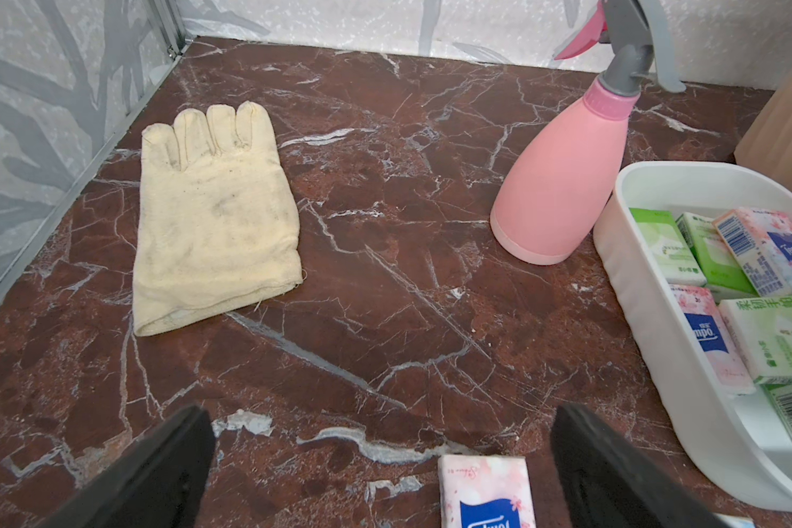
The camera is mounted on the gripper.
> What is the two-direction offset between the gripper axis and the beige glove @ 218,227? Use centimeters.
15.0 cm to the left; 6.8 cm down
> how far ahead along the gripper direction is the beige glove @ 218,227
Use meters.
about 0.229 m
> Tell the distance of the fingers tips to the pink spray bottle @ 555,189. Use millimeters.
about 233 mm
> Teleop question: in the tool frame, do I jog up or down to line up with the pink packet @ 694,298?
down
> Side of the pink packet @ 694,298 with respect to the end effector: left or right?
right
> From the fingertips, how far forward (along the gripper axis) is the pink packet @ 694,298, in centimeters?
about 16.4 cm
